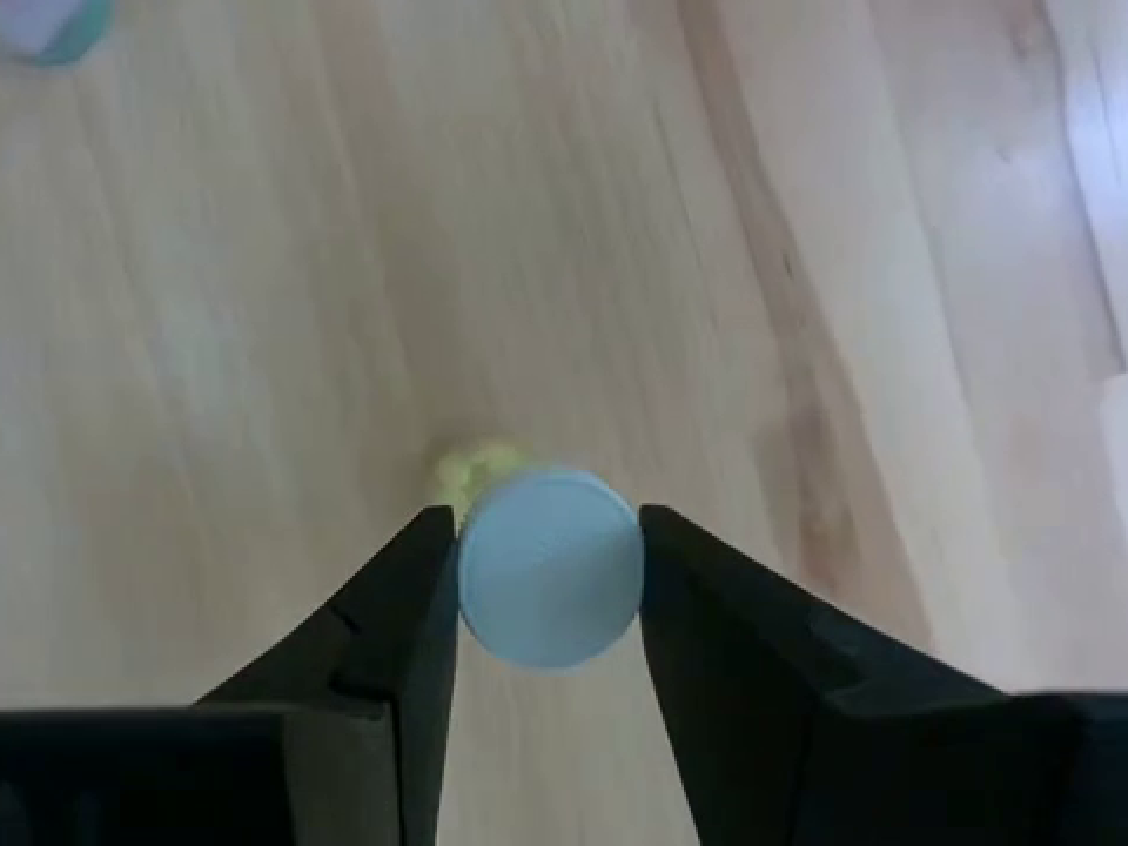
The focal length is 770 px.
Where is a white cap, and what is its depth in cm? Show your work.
Location: (551, 539)
Edge pixels: (551, 468), (551, 668)
Size in pixels = 668 - 468 = 200 px
Physical size ≈ 2.6 cm
Distance = focal length · physical size / size in pixels = 770 · 2.6 / 200 = 10.0 cm
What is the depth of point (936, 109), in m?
0.22
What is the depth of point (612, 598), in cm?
9.9
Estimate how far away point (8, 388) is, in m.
0.14
